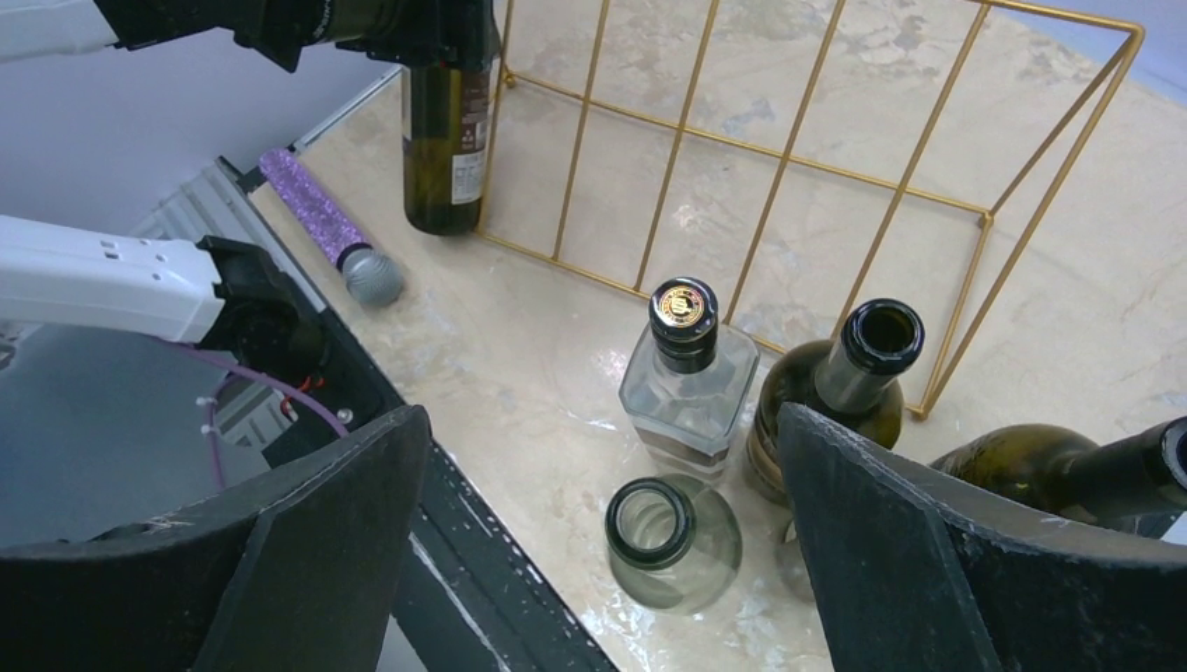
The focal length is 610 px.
Prompt: I'm curious how wide the black cap at x=682, y=311 is. I need it in inches. Just the number.
Response: 1.1

Prompt: Camera-wise, the wine bottle at x=447, y=94 or the black cap at x=682, y=311, which is closer?
Response: black cap

Prompt: Please give distance of the wine bottle at x=447, y=94 from the black cap at x=682, y=311. I need it in inches. Just the number.
Response: 14.2

